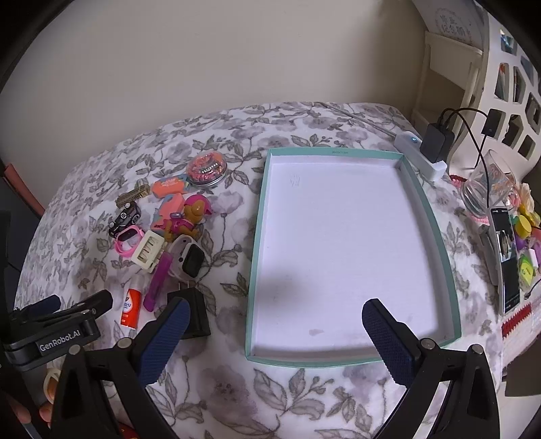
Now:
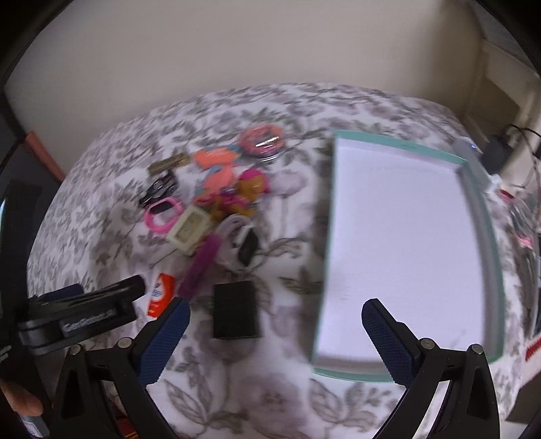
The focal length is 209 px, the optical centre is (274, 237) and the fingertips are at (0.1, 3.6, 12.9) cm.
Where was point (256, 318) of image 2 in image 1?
[203, 319]
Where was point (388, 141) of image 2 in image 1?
[319, 150]
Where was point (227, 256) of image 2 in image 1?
[176, 270]
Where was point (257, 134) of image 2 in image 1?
[202, 162]
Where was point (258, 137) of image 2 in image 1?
[203, 165]
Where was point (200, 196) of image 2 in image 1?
[156, 222]
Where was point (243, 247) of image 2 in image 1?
[187, 261]
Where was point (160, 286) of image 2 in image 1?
[129, 300]
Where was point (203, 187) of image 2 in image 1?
[159, 214]
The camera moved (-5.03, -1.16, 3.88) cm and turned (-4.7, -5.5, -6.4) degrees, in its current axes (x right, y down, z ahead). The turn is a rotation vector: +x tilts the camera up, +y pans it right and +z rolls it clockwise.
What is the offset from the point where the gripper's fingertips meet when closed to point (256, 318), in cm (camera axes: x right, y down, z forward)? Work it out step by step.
Same point in image 1: (203, 319)
Lens distortion: too large to triangulate
Depth by eye: about 17.2 cm
Right of the camera: about -1.6 cm
Down from the camera: about 7.0 cm
Offset = (right, down, depth) - fingertips = (-1.6, 7.0, 17.2) - (0.1, 3.6, 12.9) = (-1.7, 3.4, 4.3) cm
Between the fingers? no
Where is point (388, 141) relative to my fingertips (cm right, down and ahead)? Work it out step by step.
Same point in image 1: (319, 150)
Lens distortion: too large to triangulate
Depth by eye: about 24.5 cm
Right of the camera: about 16.5 cm
Down from the camera: about -14.0 cm
Offset = (right, down, depth) - fingertips = (16.5, -14.0, 24.5) - (0.1, 3.6, 12.9) = (16.4, -17.6, 11.6) cm
Between the fingers? no
